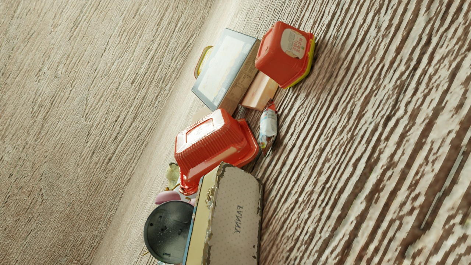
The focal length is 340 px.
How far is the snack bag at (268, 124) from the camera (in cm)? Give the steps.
Endpoints: (269, 99), (266, 157)
Actual span ≈ 9.8 cm
Span in the image = √((269 - 266)² + (157 - 99)²) = 58 px
Depth = focal length · actual span / span in the image = 340 · 9.8 / 58 = 57.4 cm
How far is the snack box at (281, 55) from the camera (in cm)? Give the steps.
Endpoints: (304, 31), (282, 88)
Actual span ≈ 10.4 cm
Span in the image = √((304 - 282)² + (88 - 31)²) = 61 px
Depth = focal length · actual span / span in the image = 340 · 10.4 / 61 = 58.0 cm
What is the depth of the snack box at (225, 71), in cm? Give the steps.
Endpoints: (251, 36), (210, 110)
Actual span ≈ 19.5 cm
Span in the image = √((251 - 210)² + (110 - 36)²) = 85 px
Depth = focal length · actual span / span in the image = 340 · 19.5 / 85 = 78.0 cm
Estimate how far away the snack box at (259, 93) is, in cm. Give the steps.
Endpoints: (267, 75), (247, 108)
Actual span ≈ 8.0 cm
Span in the image = √((267 - 247)² + (108 - 75)²) = 39 px
Depth = focal length · actual span / span in the image = 340 · 8.0 / 39 = 69.7 cm
